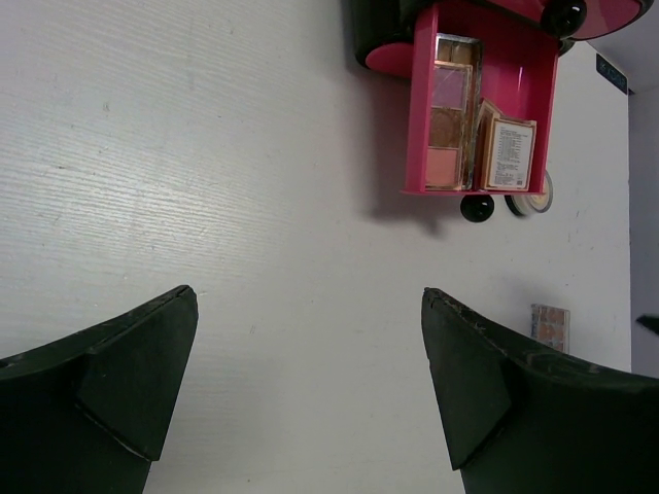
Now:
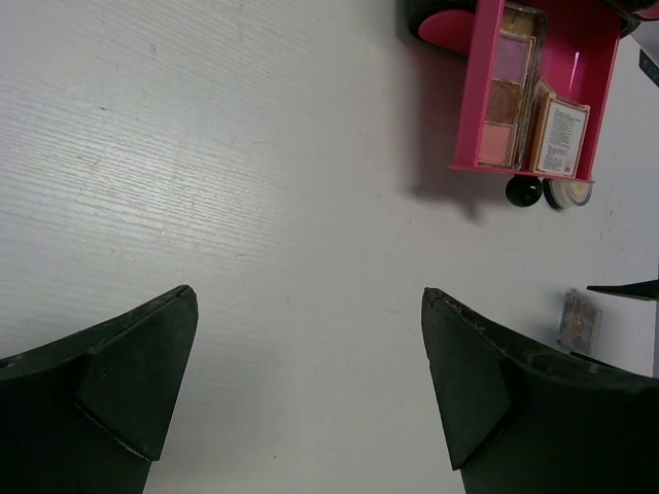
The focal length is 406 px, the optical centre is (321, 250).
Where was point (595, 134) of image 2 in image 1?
[544, 147]
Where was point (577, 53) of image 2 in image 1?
[521, 70]
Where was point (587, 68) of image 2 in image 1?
[530, 86]
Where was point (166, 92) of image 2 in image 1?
[121, 145]
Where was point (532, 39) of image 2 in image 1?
[469, 67]
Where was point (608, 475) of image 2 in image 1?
on the gripper
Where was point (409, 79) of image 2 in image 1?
[361, 108]
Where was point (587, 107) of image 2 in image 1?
[533, 122]
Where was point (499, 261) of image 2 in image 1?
[465, 273]
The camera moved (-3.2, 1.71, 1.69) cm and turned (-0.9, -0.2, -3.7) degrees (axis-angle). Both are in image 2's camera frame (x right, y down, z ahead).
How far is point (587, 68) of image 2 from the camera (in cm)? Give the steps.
Match in image 1: (530, 86)
Lens distortion: small
With the camera's turn undone = (530, 86) rotated by (0.9, 0.2, 3.7) degrees = (544, 92)
Shift in x = 544 − 587 = -43 px
Pixels from centre = 544 − 321 = 223 px
Depth = (focal length × move right − pixels from centre × move ahead) / shift = (406 × (-3.2) − 223 × 1.69) / (-43) = (-1299.2 − 376.87) / (-43) = -1676.07 / (-43) = 39.0 cm
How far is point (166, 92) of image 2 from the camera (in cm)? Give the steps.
Match in image 1: (121, 145)
Lens distortion: small
With the camera's turn undone = (121, 145) rotated by (0.9, 0.2, 3.7) degrees = (129, 126)
Shift in x = 129 − 166 = -37 px
Pixels from centre = 129 − 321 = -192 px
Depth = (focal length × move right − pixels from centre × move ahead) / shift = (406 × (-3.2) − (-192) × 1.69) / (-37) = (-1299.2 − (-324.48)) / (-37) = -974.72 / (-37) = 26.3 cm
